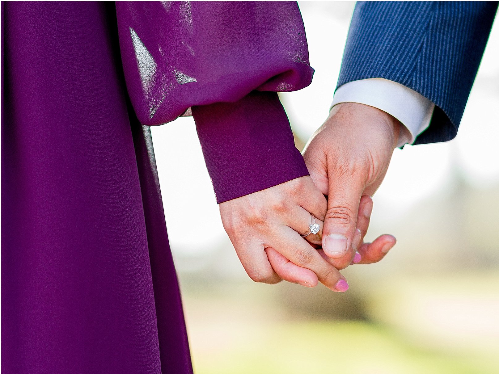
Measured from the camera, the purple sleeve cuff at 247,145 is 59 centimetres away.
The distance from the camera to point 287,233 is 63 centimetres.
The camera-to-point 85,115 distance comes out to 51 centimetres.
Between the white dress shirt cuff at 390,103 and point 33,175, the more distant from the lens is the white dress shirt cuff at 390,103.
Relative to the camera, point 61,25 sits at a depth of 52 centimetres.
